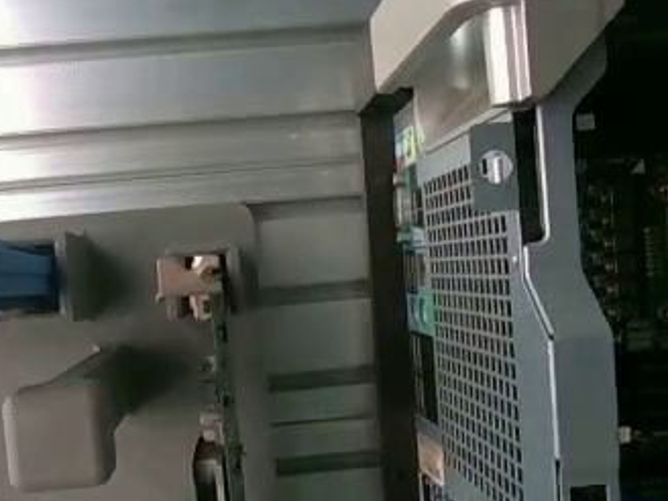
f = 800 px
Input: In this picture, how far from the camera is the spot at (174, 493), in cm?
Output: 35.7 centimetres
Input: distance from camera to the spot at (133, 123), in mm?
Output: 366 millimetres
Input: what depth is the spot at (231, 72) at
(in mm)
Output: 373 millimetres
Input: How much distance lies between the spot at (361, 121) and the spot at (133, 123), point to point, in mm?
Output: 104 millimetres
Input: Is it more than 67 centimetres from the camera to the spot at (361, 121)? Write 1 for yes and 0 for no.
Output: 0
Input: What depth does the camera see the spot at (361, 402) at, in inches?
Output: 14.8 inches
